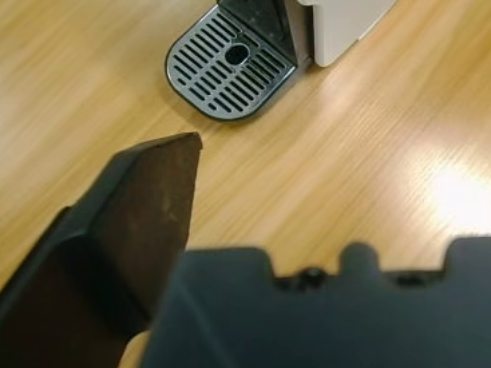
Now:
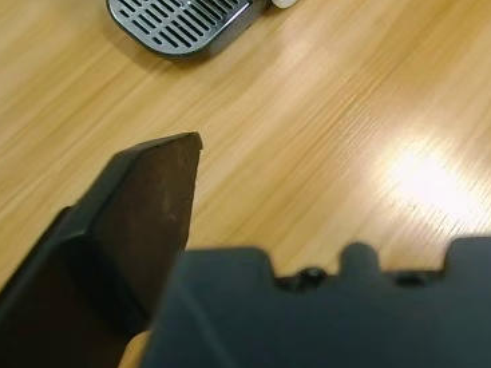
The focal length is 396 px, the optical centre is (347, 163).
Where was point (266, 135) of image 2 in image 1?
[312, 189]
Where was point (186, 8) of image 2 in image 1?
[237, 74]
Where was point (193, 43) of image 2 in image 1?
[244, 107]
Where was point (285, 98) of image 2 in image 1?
[328, 152]
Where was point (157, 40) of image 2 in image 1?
[212, 106]
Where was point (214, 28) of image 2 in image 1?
[263, 92]
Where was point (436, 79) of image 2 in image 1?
[473, 129]
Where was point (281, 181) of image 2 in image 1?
[326, 233]
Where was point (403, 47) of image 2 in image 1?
[440, 98]
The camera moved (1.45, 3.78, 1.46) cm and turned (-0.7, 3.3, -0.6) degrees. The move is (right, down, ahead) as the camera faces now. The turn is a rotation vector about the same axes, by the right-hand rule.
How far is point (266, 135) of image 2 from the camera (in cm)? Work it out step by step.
Same point in image 1: (312, 189)
Lens distortion: small
With the camera's turn undone = (312, 189) rotated by (0.7, -3.3, 0.6) degrees = (289, 184)
Parallax in y = 184 - 135 = 49 px
Pixels from centre = 184 - 163 = 21 px
Depth = (focal length * move down - pixels from centre * move ahead) / parallax = (396 * 3.78 - 21 * 1.46) / 49 = (1496.88 - 30.66) / 49 = 1466.22 / 49 = 29.9 cm
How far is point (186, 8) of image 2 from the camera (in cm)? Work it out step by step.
Same point in image 1: (237, 74)
Lens distortion: small
With the camera's turn undone = (237, 74) rotated by (0.7, -3.3, 0.6) degrees = (213, 66)
Parallax in y = 66 - 8 = 58 px
Pixels from centre = 66 - 163 = -97 px
Depth = (focal length * move down - pixels from centre * move ahead) / parallax = (396 * 3.78 - (-97) * 1.46) / 58 = (1496.88 - (-141.62)) / 58 = 1638.5 / 58 = 28.2 cm
